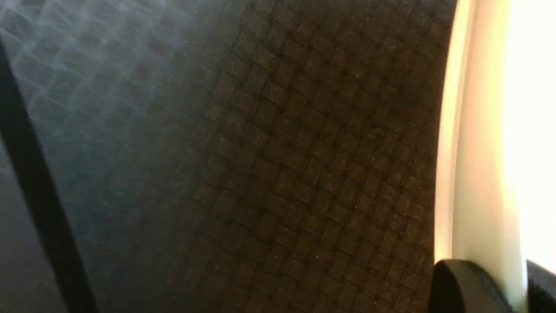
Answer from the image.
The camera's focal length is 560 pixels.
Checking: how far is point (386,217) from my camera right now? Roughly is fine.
10in
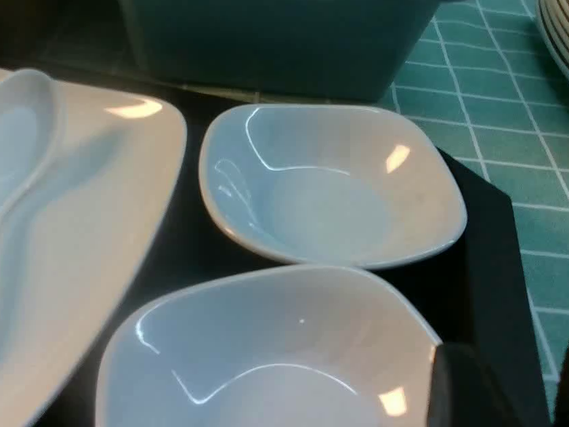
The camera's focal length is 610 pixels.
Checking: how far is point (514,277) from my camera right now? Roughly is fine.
10in
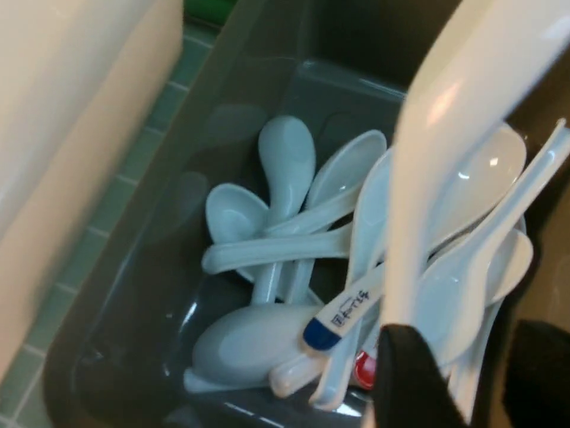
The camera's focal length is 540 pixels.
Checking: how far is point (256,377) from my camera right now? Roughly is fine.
11in
